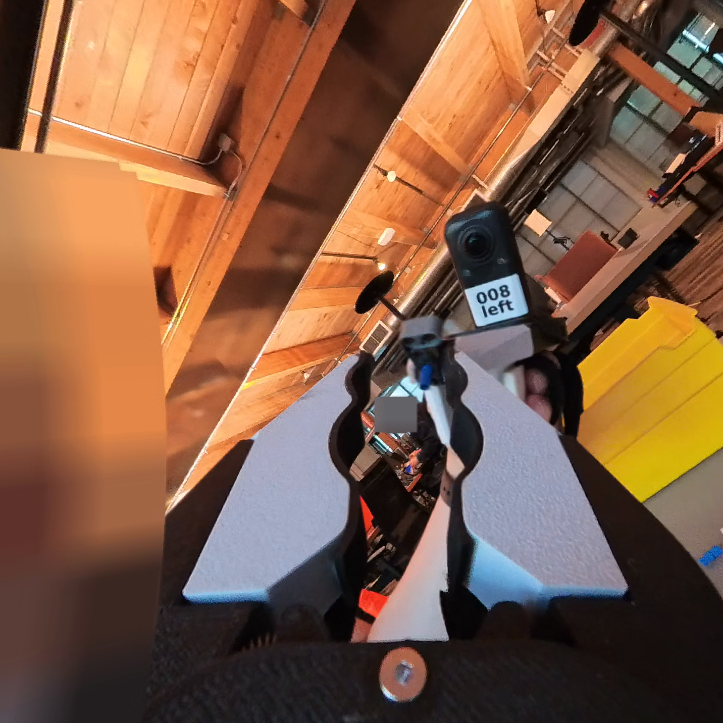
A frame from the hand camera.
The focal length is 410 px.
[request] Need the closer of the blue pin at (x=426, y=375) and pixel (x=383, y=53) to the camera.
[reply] the blue pin at (x=426, y=375)
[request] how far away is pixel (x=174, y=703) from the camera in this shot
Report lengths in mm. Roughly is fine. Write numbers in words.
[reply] forty-eight millimetres
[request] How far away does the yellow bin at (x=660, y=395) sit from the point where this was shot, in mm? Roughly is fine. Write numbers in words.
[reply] three hundred ten millimetres
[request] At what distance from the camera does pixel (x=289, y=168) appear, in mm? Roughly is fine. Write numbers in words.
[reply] three thousand two hundred forty-eight millimetres
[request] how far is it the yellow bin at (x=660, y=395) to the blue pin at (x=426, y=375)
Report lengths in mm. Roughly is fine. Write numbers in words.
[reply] two hundred seventy-nine millimetres
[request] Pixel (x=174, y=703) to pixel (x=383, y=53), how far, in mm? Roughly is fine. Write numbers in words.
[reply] three thousand five hundred nine millimetres
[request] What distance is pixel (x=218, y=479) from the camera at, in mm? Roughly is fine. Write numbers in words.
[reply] eighty-six millimetres
